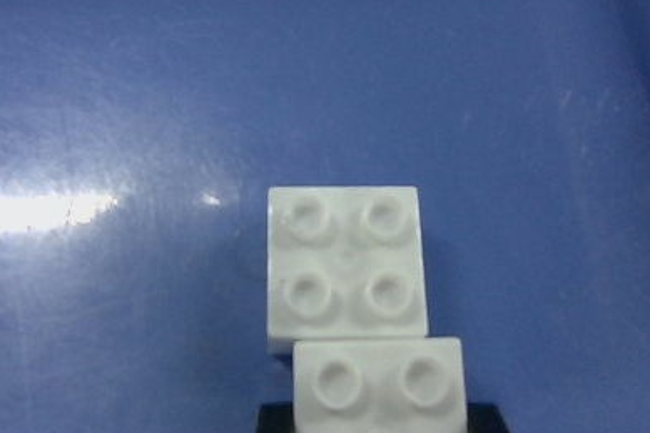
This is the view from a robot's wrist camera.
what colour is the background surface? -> blue
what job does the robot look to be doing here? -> stacking or placing toy bricks
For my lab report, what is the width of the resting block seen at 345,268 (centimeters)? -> 3.1 cm
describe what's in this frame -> Two studded toy bricks are close together, the nearer one between dark gripper tips at the bottom edge, over a smooth, shiny surface.
